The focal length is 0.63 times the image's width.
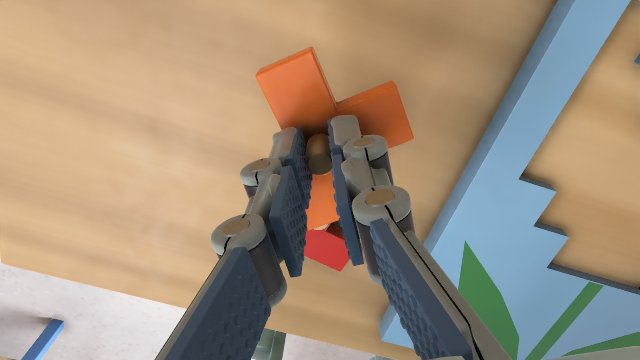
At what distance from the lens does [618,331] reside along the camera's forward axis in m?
0.32

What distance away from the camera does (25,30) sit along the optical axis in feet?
0.78

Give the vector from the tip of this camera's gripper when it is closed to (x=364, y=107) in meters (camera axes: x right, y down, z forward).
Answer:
(0.020, -0.026, 0.010)

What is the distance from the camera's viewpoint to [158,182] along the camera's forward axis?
0.930ft

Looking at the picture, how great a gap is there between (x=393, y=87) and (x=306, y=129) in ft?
0.14

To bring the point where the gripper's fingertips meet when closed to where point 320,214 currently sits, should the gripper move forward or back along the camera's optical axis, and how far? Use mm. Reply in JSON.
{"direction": "forward", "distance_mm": 37}

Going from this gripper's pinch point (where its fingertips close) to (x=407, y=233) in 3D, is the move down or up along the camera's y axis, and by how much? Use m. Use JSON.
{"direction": "down", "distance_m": 0.020}

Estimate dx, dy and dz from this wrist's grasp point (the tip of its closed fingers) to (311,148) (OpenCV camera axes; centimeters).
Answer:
(-0.4, -0.7, 0.4)

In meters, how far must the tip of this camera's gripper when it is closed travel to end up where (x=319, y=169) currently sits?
0.004

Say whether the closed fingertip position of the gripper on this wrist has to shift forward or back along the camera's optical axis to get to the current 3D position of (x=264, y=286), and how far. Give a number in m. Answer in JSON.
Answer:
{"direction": "back", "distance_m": 0.053}

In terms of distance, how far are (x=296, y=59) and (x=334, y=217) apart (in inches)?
3.18

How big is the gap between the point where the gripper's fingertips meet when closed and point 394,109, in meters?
0.04

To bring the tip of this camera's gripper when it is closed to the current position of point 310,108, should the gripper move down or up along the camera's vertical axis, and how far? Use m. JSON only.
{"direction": "up", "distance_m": 0.026}

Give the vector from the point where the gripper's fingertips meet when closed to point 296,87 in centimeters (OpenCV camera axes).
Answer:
(-1.0, -3.4, 0.6)

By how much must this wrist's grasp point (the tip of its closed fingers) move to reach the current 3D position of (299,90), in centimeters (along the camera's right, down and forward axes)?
(-0.9, -3.3, 0.7)

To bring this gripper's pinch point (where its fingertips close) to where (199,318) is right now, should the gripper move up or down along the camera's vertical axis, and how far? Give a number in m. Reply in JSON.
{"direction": "down", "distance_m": 0.036}

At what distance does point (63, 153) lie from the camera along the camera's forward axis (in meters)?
0.27

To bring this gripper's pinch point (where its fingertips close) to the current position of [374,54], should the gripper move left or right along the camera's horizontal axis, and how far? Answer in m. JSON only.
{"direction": "right", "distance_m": 0.032}

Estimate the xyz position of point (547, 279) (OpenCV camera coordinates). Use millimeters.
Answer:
(165, 72, 294)

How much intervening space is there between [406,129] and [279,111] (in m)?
0.06
